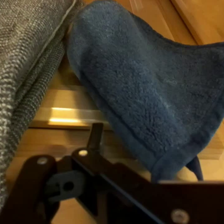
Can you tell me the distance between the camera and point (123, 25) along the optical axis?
251 mm

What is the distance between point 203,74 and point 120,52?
0.293 ft

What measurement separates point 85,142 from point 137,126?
0.063 meters

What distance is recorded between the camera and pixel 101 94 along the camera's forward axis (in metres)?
0.199

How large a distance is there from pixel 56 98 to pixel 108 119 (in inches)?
2.83

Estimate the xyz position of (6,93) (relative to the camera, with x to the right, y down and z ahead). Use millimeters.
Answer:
(-62, -11, 138)

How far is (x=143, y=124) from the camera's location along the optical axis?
0.166 meters

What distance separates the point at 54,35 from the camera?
0.811 ft

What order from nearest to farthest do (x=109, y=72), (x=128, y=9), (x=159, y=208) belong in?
(x=159, y=208), (x=109, y=72), (x=128, y=9)

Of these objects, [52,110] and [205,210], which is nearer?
[205,210]

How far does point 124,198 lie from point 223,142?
178 millimetres

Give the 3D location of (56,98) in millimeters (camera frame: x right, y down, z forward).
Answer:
(-55, -13, 229)

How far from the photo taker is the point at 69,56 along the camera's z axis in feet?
0.840

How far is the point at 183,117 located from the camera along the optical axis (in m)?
0.191

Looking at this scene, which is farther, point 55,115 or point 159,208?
point 55,115

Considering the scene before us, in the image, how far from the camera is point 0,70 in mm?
153

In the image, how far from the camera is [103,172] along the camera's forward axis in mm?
93

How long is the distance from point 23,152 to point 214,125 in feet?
0.513

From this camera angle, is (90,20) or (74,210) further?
(90,20)

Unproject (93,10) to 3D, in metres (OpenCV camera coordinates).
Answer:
(-0.022, -0.118, 0.265)

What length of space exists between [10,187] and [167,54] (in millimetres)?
230

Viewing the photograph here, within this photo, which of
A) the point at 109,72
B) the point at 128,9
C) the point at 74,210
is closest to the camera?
the point at 74,210

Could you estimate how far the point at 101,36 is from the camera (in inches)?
9.21
